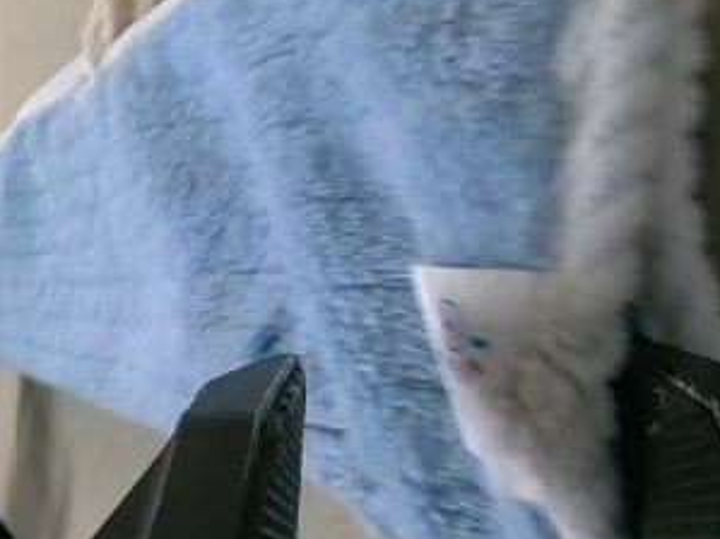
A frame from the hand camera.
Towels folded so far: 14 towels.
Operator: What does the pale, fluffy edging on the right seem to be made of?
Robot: It seems to be made of a soft, fuzzy fabric.
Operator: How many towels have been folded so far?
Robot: 14 towels have been folded so far.
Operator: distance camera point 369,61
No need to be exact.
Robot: ~4 in
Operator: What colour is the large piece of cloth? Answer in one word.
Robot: Blue
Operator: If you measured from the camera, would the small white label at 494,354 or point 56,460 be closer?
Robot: The small white label at 494,354
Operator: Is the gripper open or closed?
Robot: The gripper is open.
